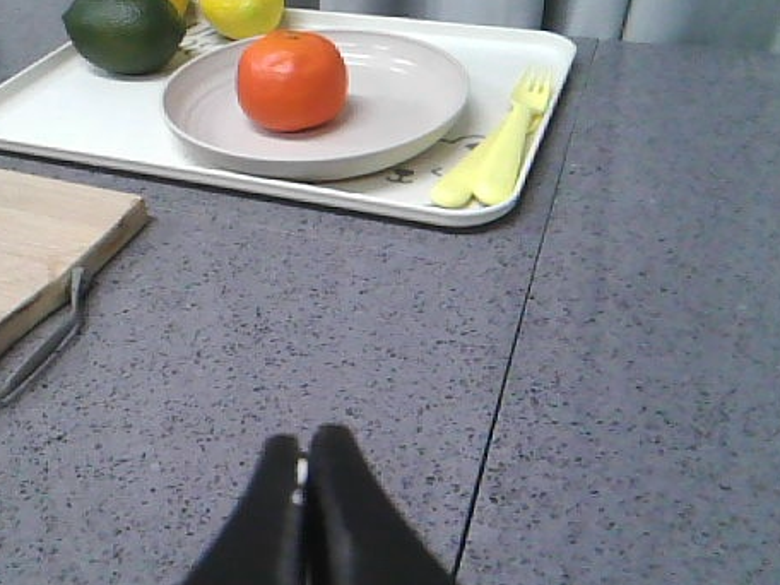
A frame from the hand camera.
what is distance of the white tray to the camera
I need it in centimetres. No need to be exact. Leave out the unit. -> 61
Determine the physical width of the glossy red-orange orange. I need it in centimetres. No need to be exact. Leave out the unit. -> 7
distance camera the glossy red-orange orange
I need it in centimetres. No need to be exact. Leave out the unit. -> 51
